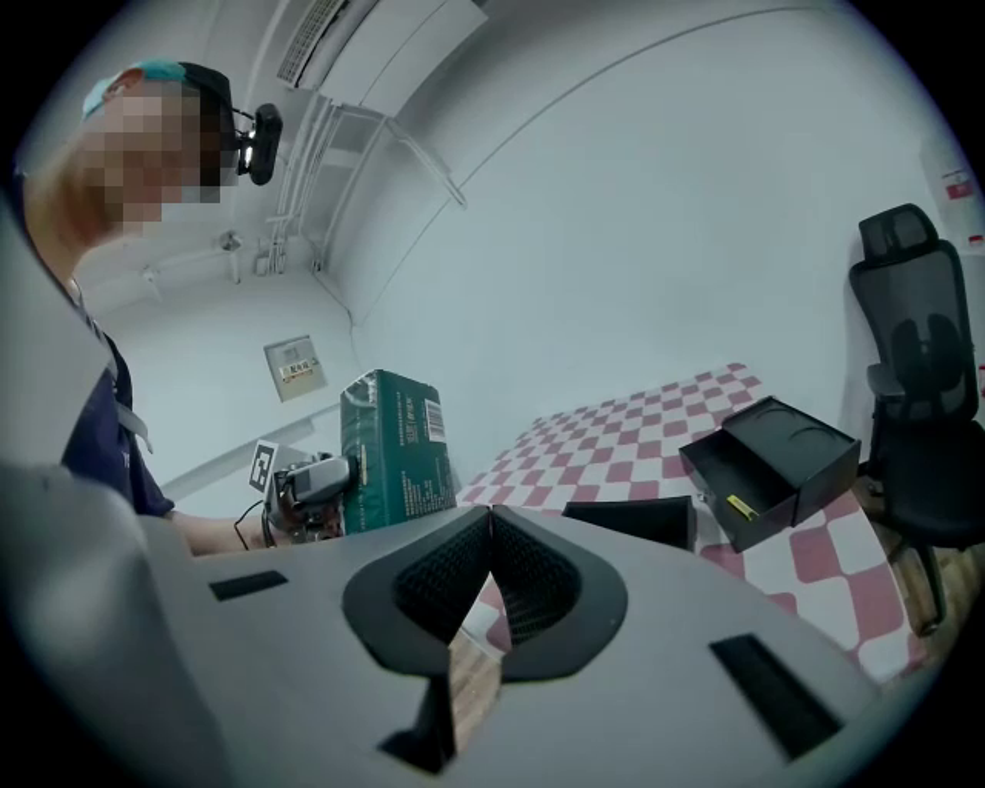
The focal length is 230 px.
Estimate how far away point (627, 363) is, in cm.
93.3
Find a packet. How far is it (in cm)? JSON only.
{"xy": [399, 451], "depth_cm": 19.3}
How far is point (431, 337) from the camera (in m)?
1.59
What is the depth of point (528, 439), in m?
1.07
